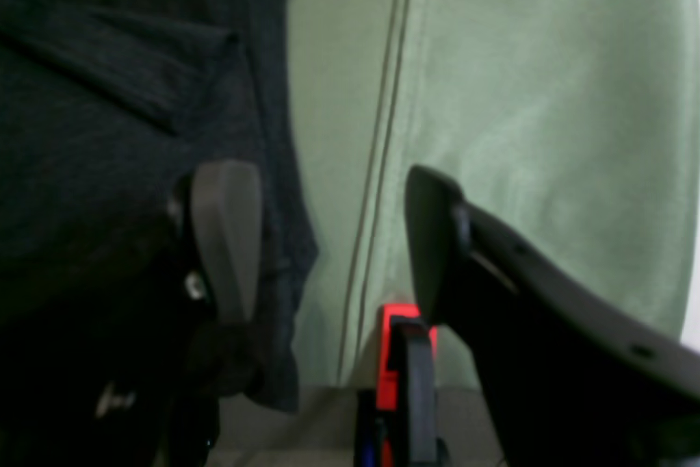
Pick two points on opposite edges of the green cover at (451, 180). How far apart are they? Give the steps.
Actual span ≈ 21.8 cm
Opposite edges: (304, 180), (697, 180)
Apparent span = 697 - 304 = 393 px
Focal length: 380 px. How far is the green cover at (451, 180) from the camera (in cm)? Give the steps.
Distance = focal length · actual span / apparent span = 380 · 21.8 / 393 = 21.1 cm
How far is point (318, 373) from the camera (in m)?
0.200
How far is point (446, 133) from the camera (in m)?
0.201
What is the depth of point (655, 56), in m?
0.203
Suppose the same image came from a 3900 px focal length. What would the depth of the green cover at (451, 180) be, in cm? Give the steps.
Distance = focal length · actual span / apparent span = 3900 · 21.8 / 393 = 216.3 cm
